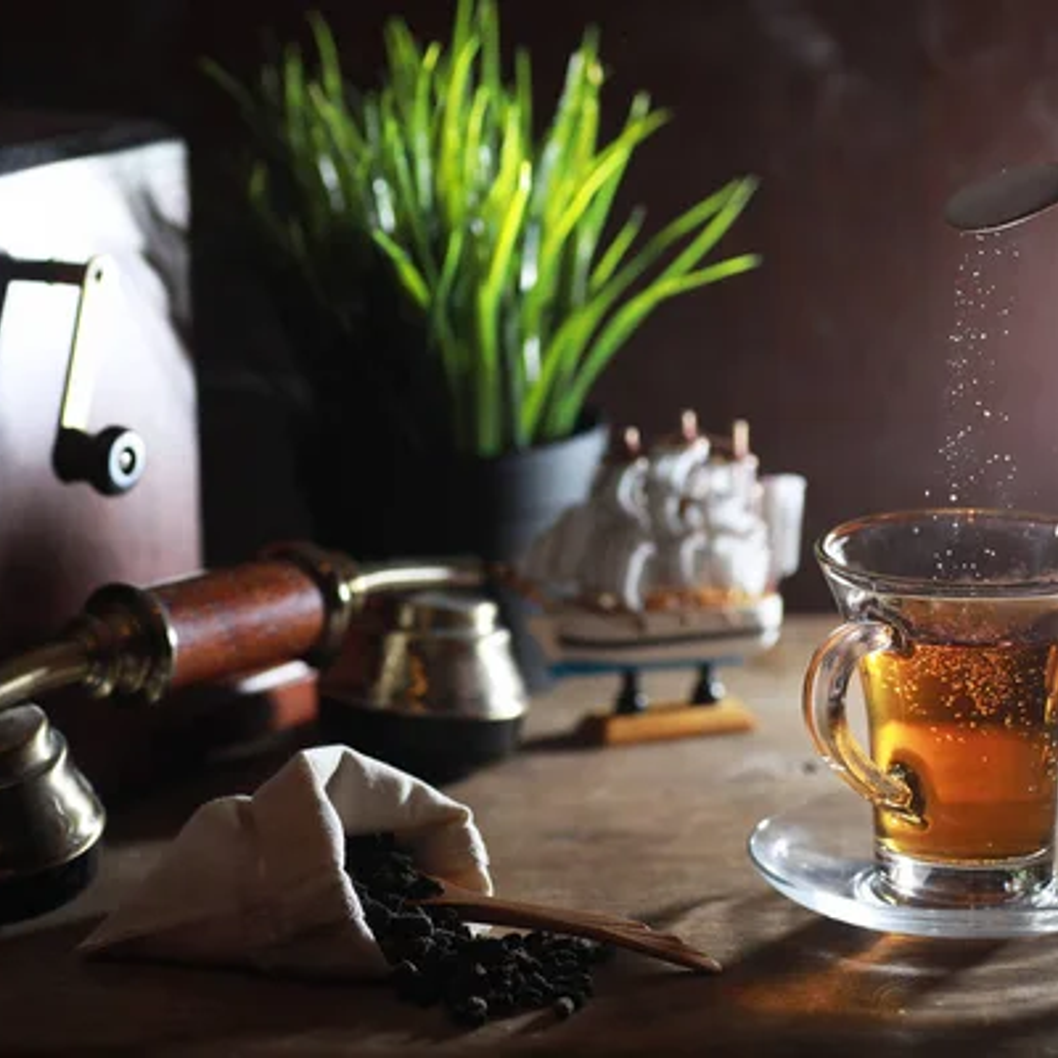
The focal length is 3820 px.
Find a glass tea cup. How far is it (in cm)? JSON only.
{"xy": [958, 694], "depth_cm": 106.6}
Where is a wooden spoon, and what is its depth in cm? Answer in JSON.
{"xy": [572, 924], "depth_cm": 105.6}
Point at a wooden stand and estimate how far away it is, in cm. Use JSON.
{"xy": [667, 715], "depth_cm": 125.0}
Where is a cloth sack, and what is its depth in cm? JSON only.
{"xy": [292, 868], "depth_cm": 105.3}
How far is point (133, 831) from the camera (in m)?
1.18
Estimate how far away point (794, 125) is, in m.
1.37
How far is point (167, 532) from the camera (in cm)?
125.6
